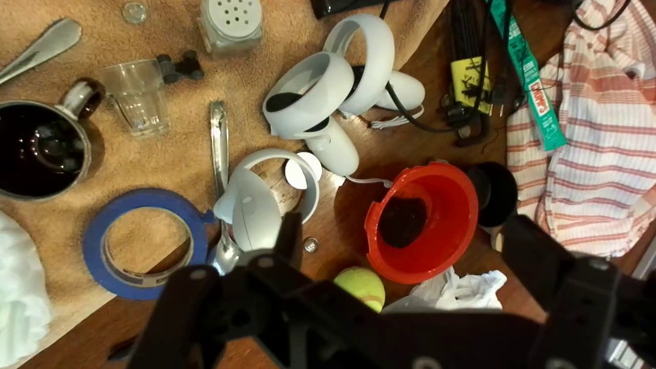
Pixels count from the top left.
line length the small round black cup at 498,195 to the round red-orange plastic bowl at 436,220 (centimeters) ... 9.2
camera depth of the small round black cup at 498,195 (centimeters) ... 50.2
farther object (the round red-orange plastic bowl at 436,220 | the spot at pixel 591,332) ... round red-orange plastic bowl at 436,220
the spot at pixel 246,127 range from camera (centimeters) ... 39.5
